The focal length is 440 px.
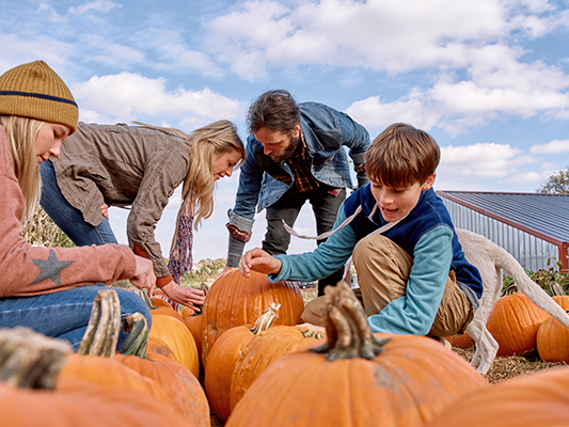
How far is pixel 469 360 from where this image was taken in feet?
11.9

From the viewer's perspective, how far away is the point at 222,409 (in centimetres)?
224

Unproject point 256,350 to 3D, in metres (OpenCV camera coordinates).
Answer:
(-0.12, 0.59, 1.92)

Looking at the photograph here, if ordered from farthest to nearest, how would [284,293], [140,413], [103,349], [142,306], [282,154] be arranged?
[282,154] > [284,293] > [142,306] > [103,349] > [140,413]

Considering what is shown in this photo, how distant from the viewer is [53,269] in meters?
1.65

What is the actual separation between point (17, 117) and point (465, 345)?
4.04m

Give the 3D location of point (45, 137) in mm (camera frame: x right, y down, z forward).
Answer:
(-1065, -340, 1961)

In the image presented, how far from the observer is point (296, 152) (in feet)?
12.6

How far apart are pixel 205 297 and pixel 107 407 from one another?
2765 mm

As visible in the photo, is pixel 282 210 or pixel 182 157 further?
pixel 282 210

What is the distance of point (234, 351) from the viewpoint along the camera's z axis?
2.25 metres

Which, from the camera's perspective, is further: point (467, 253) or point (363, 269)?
point (467, 253)

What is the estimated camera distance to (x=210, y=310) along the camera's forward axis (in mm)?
3184

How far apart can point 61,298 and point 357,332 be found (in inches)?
48.9

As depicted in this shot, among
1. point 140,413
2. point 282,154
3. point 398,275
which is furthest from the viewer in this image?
point 282,154

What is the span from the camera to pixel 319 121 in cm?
393

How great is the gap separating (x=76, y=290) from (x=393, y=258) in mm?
1534

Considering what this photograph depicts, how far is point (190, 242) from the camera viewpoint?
14.2 feet

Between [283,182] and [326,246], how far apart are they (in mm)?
1165

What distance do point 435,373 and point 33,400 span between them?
0.77 meters

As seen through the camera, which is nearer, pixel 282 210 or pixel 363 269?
pixel 363 269

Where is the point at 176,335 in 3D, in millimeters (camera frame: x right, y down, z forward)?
(-698, 791, 2863)

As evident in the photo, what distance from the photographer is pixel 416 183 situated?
235 cm
